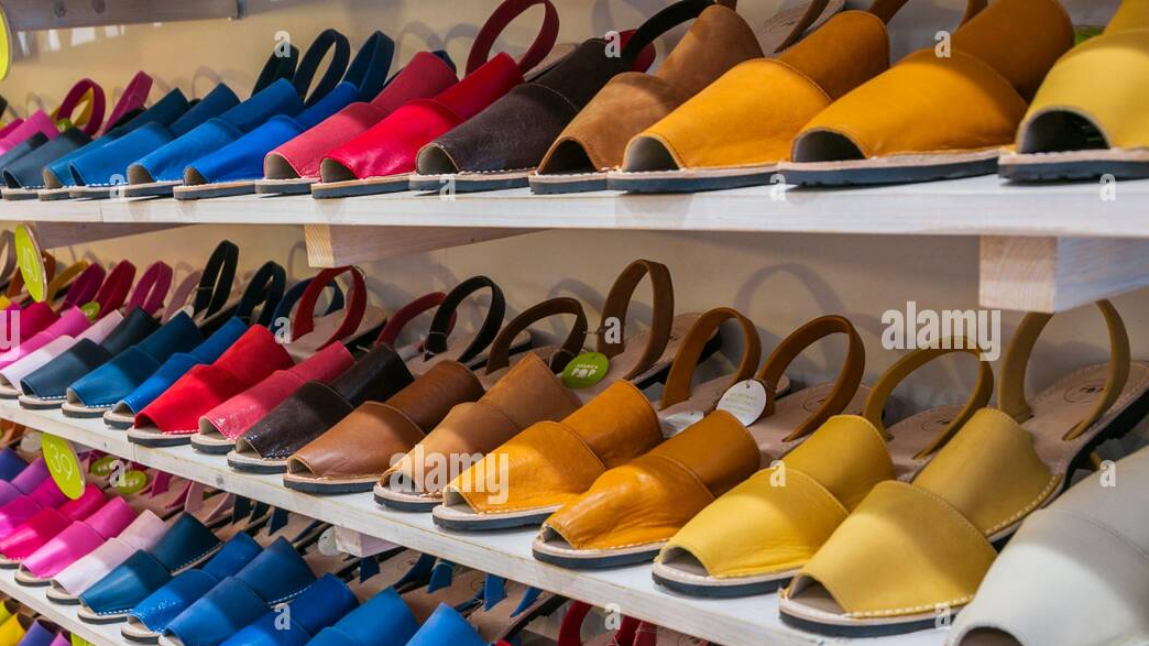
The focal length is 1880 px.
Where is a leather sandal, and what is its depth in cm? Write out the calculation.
Pixel: (824, 489)
Opposite edges: (669, 589), (987, 365)
Size in pixels = √((987 - 669)² + (589 - 365)²) = 389 px
True size ≈ 21.3 cm
Depth = focal length · true size / size in pixels = 1880 · 21.3 / 389 = 102.9 cm
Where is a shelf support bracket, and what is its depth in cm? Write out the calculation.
Pixel: (387, 241)
Opposite edges: (305, 247), (531, 232)
Size in pixels = √((531 - 305)² + (247 - 232)²) = 226 px
True size ≈ 14.6 cm
Depth = focal length · true size / size in pixels = 1880 · 14.6 / 226 = 121.5 cm
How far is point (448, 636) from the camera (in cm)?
132.2
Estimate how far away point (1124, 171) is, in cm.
83.4
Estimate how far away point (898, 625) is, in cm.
94.9
